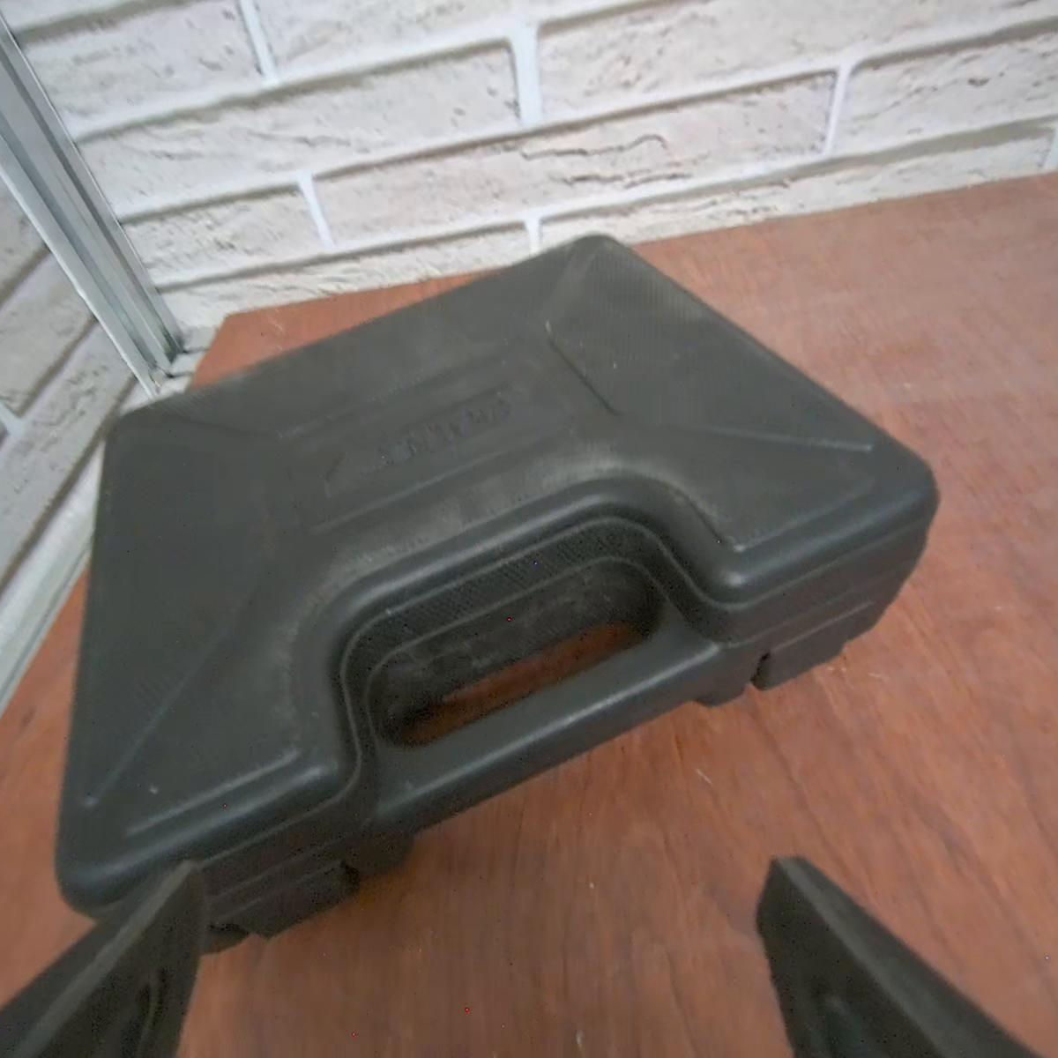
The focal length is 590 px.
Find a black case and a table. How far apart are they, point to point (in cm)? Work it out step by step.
Black case: at (479, 514), depth ≈ 17.5 cm
Table: at (1030, 642), depth ≈ 18.9 cm
Gap across the image ≈ 18.0 cm
Depth gap = 18.9 - 17.5 = 1.4 cm
Total distance = √(gap across the image² + depth gap²) = √(18.0² + 1.4²) = 18.1 cm
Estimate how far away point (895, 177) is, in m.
0.40
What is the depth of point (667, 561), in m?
0.17
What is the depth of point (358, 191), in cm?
40.0
